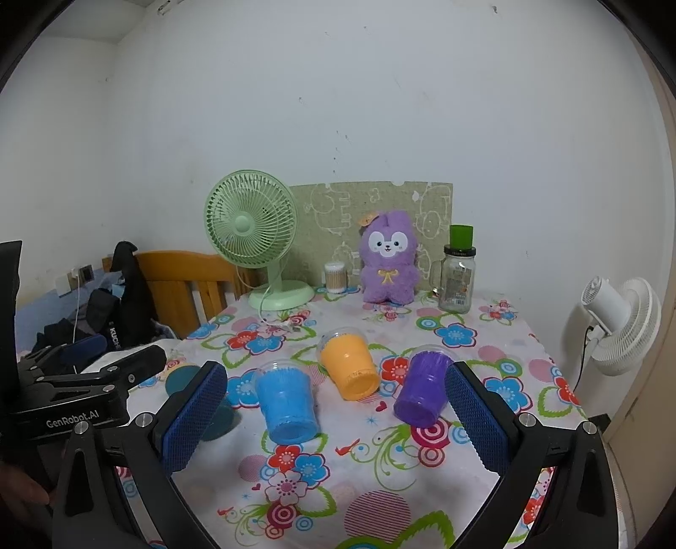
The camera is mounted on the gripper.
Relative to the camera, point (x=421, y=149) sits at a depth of 56cm.
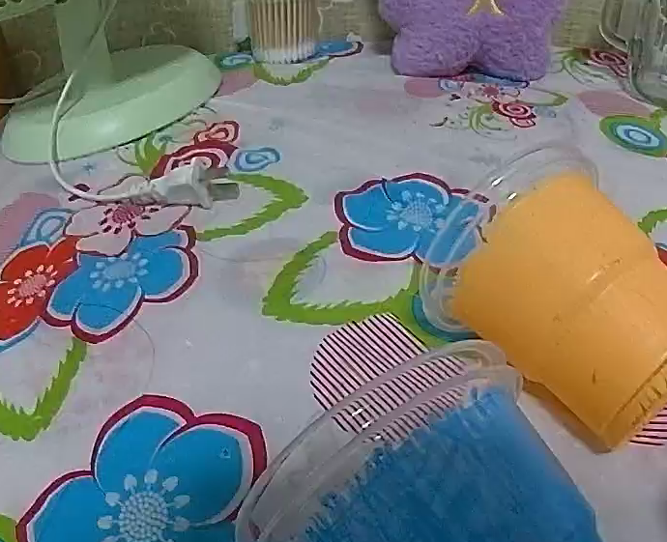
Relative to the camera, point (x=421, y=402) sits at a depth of 11cm.
